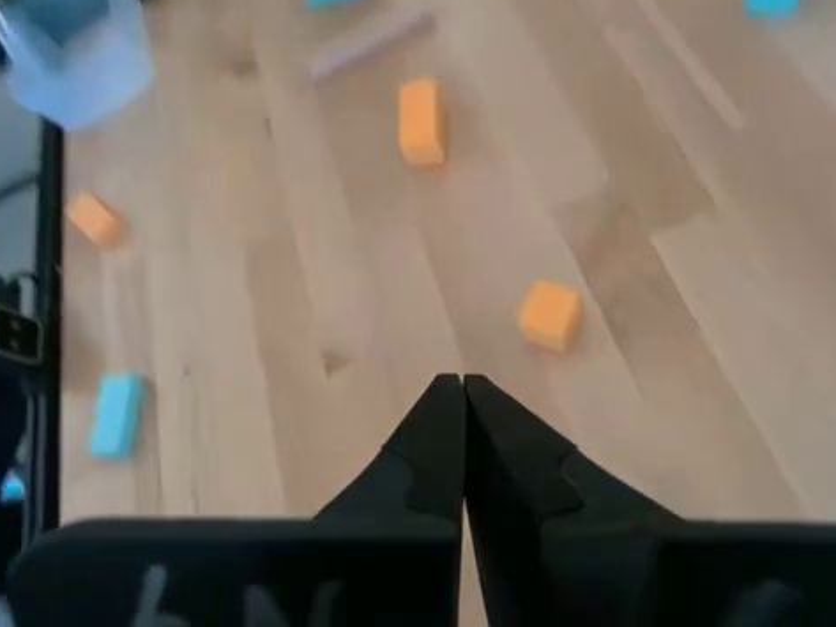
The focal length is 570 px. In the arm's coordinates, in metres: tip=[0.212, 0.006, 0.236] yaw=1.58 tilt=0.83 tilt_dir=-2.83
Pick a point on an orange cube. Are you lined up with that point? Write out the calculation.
Orange cube: pixel (548, 317)
Spot straight below the gripper: (555, 510)
Offset right in the image ≈ 0.009 m
Offset up in the image ≈ 0.108 m
Image right, in the arm's axes = (cos(yaw), sin(yaw)) = (cos(1.58), sin(1.58)) = (-0.009, 1.000)
Image up, in the arm's axes = (-sin(yaw), cos(yaw)) = (-1.000, -0.009)
Move = offset right × image right + offset up × image up = 0.009 × (-0.009, 1.000) + 0.108 × (-1.000, -0.009) = (-0.108, 0.008) m
Goal = tip + move = (0.212, 0.006) + (-0.108, 0.008) = (0.104, 0.014) m
Distance to move = √((-0.108)² + 0.008²) = 0.108 m
Lined up (within 0.02 m)? 0.108 ≥ 0.02, so no
